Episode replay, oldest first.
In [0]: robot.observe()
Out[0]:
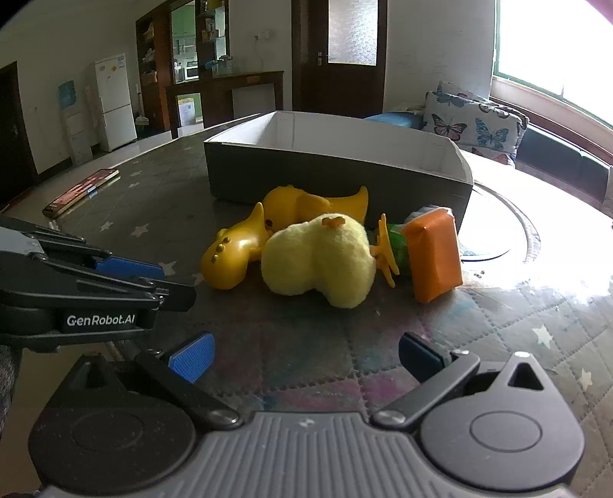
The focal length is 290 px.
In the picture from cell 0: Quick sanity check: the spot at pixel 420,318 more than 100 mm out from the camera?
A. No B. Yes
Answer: B.
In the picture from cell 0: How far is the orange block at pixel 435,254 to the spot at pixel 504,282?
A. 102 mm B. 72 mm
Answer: A.
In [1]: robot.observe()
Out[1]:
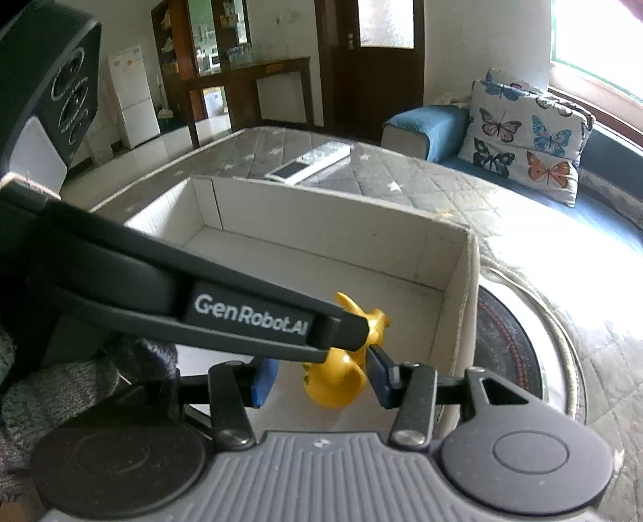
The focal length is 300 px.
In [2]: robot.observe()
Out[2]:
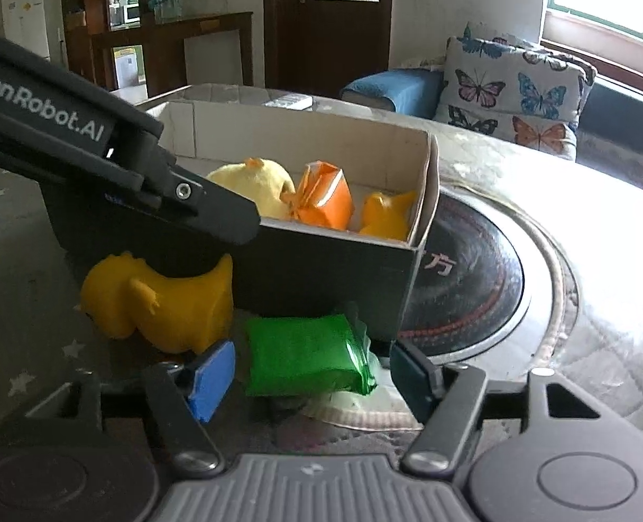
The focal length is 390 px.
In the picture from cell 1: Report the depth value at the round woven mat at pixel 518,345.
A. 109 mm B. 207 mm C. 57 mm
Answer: B.
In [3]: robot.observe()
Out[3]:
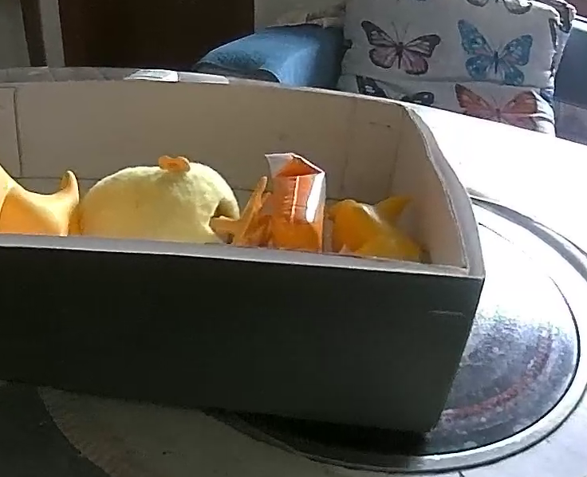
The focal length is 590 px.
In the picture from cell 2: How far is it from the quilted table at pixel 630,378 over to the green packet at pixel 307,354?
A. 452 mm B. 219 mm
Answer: B.
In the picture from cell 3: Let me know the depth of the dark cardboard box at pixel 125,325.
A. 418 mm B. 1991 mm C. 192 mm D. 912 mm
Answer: C.
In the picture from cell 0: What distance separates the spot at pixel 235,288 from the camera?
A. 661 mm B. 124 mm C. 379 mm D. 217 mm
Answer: D.
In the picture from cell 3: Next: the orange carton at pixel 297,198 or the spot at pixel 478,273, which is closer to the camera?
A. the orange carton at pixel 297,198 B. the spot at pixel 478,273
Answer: B.
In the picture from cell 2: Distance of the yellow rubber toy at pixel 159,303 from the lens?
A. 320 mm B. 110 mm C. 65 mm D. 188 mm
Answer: D.
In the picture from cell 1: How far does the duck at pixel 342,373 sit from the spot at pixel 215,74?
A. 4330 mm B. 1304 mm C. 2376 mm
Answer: C.
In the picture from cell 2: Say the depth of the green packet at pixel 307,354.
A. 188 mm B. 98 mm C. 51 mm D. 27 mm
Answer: A.
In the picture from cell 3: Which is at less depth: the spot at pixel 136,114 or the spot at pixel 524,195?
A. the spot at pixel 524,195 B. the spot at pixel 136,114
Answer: B.
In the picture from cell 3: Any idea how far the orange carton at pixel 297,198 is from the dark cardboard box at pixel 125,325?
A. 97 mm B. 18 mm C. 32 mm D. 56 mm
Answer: A.
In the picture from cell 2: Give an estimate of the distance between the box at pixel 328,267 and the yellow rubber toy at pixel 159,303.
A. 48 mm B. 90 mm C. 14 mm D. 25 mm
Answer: B.
